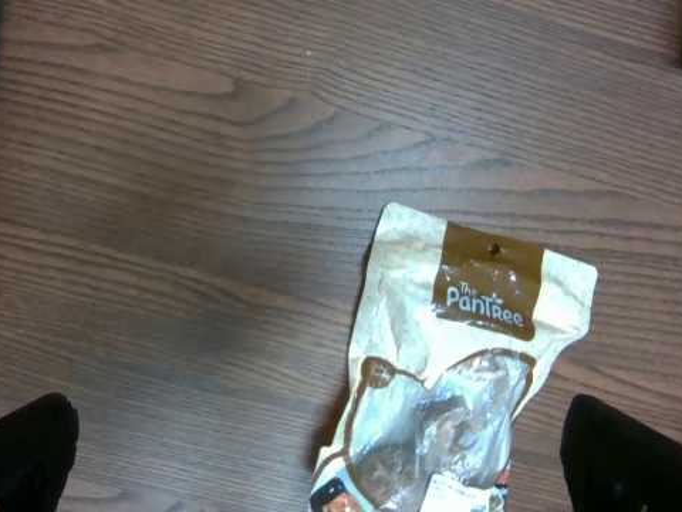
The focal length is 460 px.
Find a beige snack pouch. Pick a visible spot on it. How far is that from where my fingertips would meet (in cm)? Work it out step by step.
Where the fingertips would meet: at (307, 421), depth: about 9.5 cm
Beige snack pouch: at (476, 303), depth: about 29.0 cm
Ahead = object depth - fingertip depth = 29.0 - 9.5 = 19.5 cm
Right of the fingertips: about 10.4 cm
Down from the fingertips: about -0.5 cm
Distance = sqrt(ahead^2 + right^2 + down^2) = sqrt(19.5^2 + 10.4^2 + (-0.5)^2) = 22.1 cm
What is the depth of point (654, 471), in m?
0.067
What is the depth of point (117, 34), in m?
0.279
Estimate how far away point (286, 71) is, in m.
0.288
